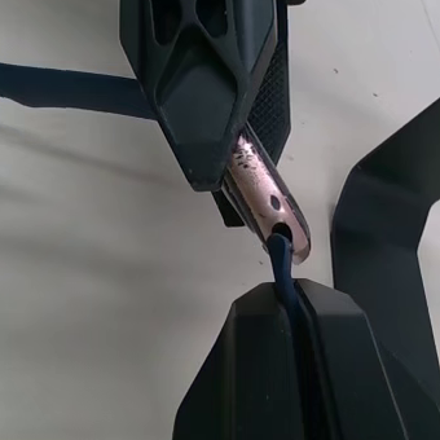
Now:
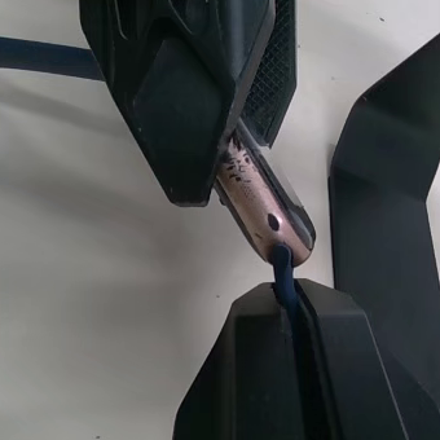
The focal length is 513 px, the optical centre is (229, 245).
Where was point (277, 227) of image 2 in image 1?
moved
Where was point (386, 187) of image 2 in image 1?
[381, 239]
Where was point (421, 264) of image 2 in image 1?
[413, 306]
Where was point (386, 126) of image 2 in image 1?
[378, 188]
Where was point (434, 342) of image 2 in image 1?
[426, 374]
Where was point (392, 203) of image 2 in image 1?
[387, 254]
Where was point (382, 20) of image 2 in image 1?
[375, 95]
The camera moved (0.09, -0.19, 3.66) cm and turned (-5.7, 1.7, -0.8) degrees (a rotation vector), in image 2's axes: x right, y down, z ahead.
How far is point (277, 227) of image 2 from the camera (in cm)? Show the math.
Same point in image 1: it moved, so can't triangulate
Depth: about 8.9 cm
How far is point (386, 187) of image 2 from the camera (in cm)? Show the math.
Same point in image 1: (381, 239)
Lens distortion: small
Without the rotation = (381, 239) rotated by (5.7, -1.7, 0.8) degrees = (366, 190)
Disparity in x = 366 - 386 = -20 px
Pixels from centre = 366 - 229 = 137 px
Depth = (focal length * move right - pixels from centre * move ahead) / disparity = (513 * 0.09 - 137 * 3.66) / (-20) = (46.17 - 501.42) / (-20) = -455.25 / (-20) = 22.8 cm
